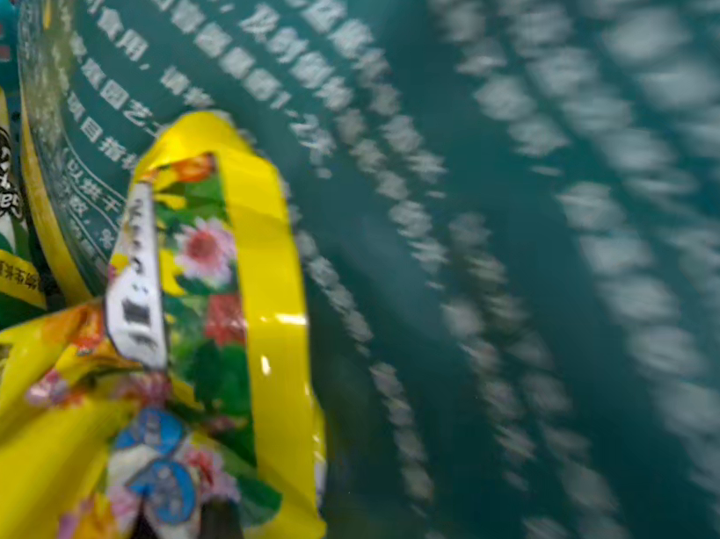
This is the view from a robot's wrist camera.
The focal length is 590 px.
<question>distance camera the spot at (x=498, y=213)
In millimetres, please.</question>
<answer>Around 85 millimeters</answer>
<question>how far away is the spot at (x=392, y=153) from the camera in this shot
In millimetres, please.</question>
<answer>Around 90 millimeters</answer>
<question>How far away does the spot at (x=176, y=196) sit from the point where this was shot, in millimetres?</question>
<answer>Around 93 millimeters</answer>
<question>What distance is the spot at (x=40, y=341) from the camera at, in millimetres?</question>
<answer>Around 90 millimeters</answer>
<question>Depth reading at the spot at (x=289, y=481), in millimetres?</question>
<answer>Around 96 millimeters</answer>
